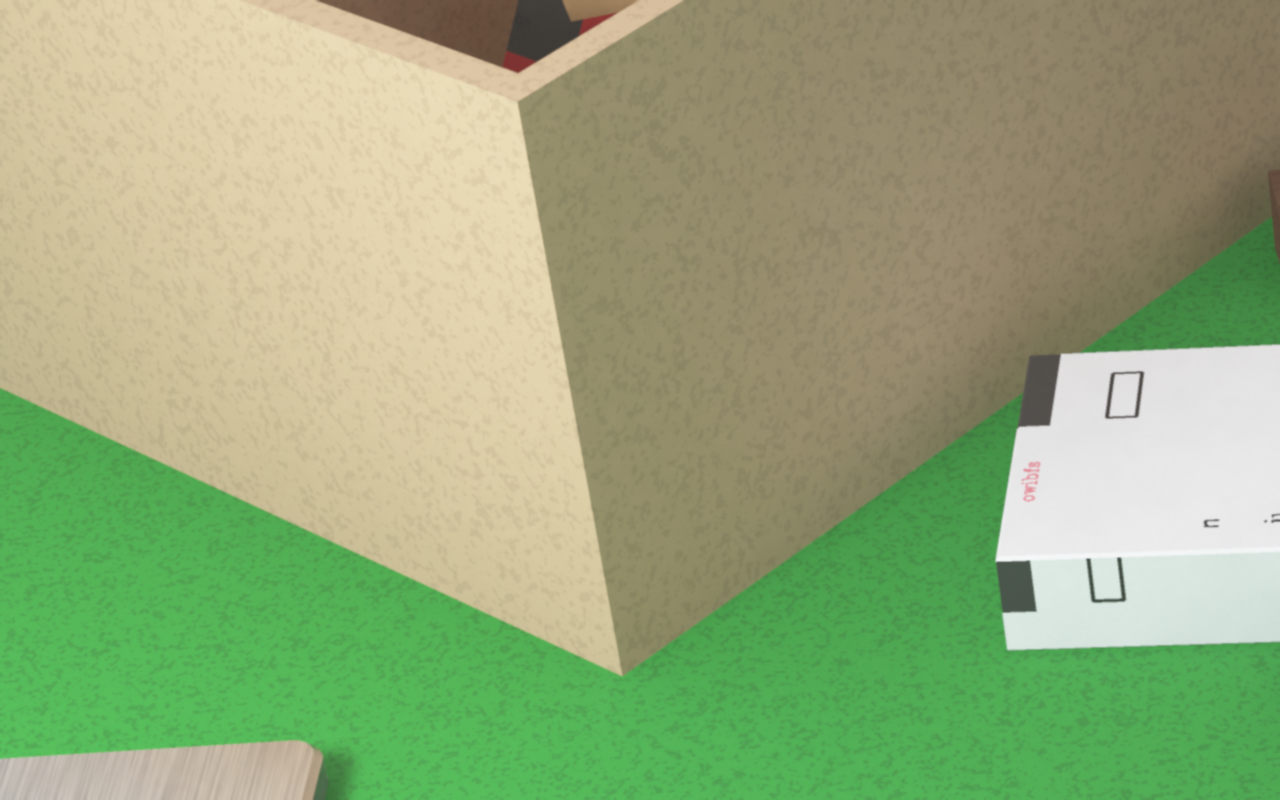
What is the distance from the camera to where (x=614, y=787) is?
4.149 ft

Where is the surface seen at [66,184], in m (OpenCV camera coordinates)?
(-0.157, -0.059, 1.388)

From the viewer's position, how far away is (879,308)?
4.380 feet

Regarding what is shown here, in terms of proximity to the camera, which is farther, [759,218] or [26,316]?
[26,316]

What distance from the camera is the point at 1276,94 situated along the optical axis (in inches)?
56.41

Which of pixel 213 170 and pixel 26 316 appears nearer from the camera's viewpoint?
pixel 213 170

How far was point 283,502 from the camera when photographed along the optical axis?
4.549 ft

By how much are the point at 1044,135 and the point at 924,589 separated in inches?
5.24

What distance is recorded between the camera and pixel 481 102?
4.021 feet

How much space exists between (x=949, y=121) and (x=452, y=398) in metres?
0.152

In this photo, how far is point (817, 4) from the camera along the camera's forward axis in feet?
4.205

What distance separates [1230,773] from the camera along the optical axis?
1.232m

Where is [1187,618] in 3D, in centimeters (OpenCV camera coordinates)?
(13.7, 5.5, 127.4)

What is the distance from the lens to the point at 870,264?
4.354ft

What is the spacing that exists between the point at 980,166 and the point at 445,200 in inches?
6.52

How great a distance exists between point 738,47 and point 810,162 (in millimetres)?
46

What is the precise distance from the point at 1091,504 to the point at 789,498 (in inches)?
3.44

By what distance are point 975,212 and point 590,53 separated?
162 mm

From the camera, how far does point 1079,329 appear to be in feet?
4.592

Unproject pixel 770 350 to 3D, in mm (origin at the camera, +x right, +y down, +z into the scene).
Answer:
(34, -13, 1308)
